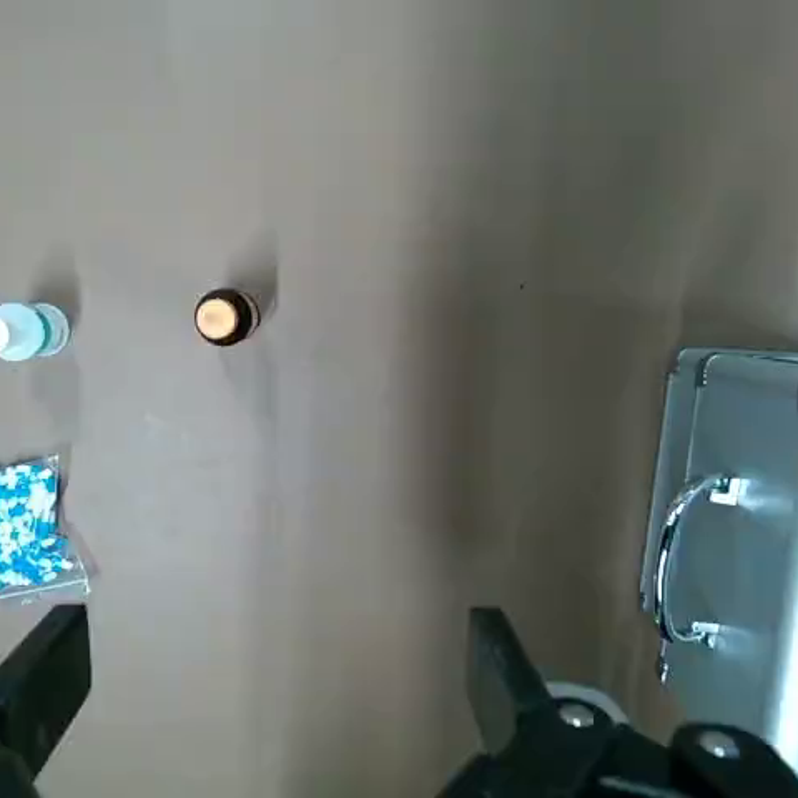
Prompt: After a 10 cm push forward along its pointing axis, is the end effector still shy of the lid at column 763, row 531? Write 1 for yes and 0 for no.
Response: 1

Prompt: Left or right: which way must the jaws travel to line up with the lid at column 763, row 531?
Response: right

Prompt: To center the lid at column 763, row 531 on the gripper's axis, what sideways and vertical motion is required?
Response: right: 25.8 cm / down: 4.5 cm

